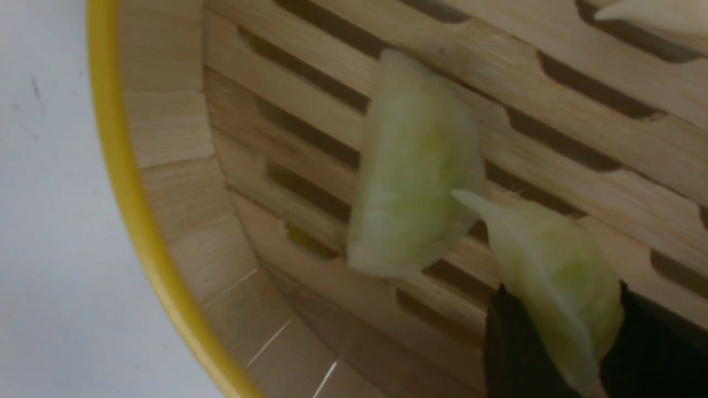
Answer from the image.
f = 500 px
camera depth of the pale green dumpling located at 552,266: 10.2 cm
